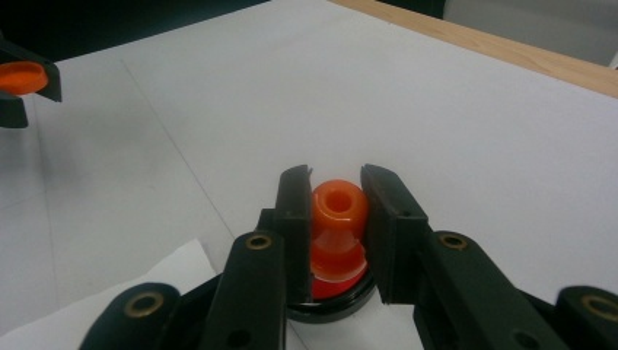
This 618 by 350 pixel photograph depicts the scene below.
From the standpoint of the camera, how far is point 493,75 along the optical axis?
0.948 ft

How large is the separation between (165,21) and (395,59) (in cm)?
35.8

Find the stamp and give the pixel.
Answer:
(337, 219)

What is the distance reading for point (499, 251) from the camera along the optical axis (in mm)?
164

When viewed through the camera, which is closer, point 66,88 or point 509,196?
point 509,196

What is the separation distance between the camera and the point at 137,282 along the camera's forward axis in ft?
0.55

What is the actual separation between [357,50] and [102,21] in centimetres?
35.3

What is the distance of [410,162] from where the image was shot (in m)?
0.22

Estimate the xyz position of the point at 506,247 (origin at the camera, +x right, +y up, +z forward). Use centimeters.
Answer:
(10.4, -3.8, 16.6)

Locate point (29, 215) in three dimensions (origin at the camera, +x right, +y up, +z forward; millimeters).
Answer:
(-185, -27, 209)

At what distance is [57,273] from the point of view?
17.6 cm

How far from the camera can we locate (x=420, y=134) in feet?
0.77

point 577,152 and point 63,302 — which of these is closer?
point 63,302

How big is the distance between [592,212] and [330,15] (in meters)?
0.37

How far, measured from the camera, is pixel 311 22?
41.1 centimetres

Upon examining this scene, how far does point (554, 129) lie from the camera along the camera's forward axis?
0.23 meters

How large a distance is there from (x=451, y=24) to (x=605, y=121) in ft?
0.83
